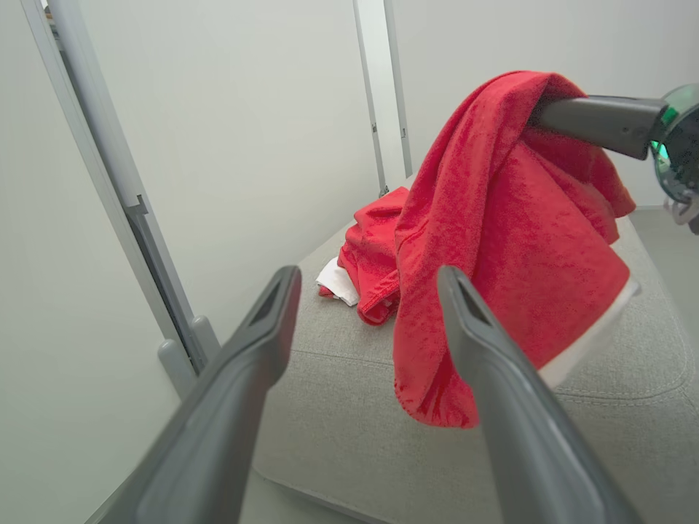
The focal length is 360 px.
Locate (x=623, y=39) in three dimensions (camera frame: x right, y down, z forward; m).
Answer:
(0.874, -0.713, 1.011)

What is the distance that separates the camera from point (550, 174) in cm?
17.3

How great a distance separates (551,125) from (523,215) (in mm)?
49

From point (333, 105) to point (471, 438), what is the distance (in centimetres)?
111.8

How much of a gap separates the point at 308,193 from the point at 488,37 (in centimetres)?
85.3

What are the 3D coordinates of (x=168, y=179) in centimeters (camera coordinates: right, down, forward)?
(-33.3, -15.3, 67.6)

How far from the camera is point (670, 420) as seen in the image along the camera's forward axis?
0.834 feet

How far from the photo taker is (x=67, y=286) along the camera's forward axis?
541mm

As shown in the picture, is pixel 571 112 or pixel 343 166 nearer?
pixel 571 112

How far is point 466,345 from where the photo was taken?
7.6cm

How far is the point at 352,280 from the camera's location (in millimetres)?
421

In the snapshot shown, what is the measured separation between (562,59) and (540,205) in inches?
51.82

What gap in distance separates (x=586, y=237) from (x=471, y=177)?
61 millimetres

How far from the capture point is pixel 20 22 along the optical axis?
1.534 feet

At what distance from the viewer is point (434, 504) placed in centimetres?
37.1

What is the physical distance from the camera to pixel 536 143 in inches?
7.08

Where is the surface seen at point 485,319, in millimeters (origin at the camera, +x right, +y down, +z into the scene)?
(30, 13, 77)

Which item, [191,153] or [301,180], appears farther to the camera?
[301,180]

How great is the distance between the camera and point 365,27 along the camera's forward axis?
131.6cm

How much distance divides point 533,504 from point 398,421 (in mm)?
327

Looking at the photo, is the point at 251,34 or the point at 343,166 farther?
the point at 343,166

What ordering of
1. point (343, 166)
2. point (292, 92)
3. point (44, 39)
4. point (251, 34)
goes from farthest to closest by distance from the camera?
point (343, 166)
point (292, 92)
point (251, 34)
point (44, 39)

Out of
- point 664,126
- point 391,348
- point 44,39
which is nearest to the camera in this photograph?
point 664,126
